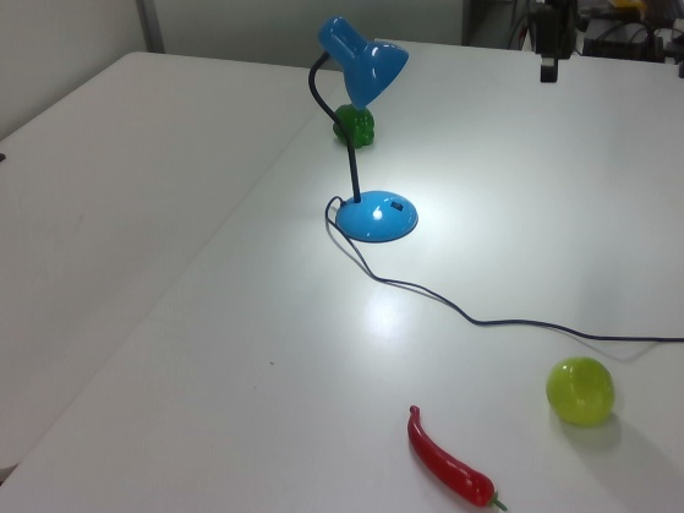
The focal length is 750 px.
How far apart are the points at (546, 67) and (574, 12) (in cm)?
9.3
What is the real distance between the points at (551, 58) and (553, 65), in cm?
1.1
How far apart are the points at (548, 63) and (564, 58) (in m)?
0.10
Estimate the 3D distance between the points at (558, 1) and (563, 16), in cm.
2.7
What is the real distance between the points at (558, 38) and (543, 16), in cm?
4.4
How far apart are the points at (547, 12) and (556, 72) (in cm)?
8.6
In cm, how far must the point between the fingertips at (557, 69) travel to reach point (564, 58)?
4.3
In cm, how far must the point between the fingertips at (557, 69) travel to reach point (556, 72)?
5.2
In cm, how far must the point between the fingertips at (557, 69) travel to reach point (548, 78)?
5.6
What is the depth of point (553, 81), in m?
0.98
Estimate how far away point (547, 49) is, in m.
0.94
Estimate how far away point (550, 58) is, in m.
0.96
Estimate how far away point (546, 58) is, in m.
0.96
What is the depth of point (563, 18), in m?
0.95
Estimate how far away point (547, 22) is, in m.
0.93
